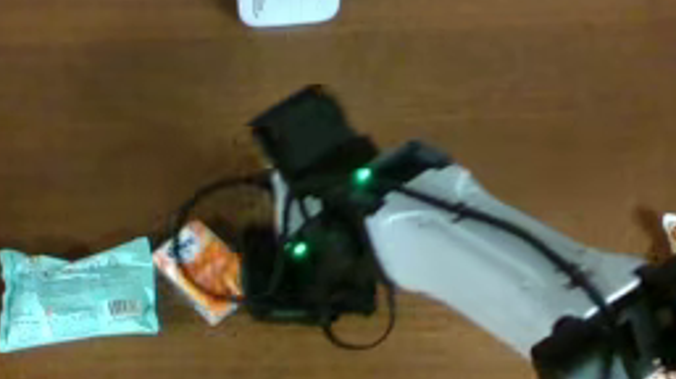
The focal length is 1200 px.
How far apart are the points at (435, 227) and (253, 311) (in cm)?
23.3
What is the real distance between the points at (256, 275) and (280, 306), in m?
0.03
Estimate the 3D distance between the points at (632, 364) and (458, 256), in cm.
10.5
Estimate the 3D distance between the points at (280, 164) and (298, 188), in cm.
2.0
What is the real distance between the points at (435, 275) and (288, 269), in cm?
21.1
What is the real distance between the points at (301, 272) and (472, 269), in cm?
24.0
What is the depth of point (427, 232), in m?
0.64
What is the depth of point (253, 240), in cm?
85.5
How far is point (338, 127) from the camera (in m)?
0.76
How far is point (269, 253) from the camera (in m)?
0.86
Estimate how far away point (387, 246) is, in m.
0.67
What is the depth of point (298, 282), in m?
0.83
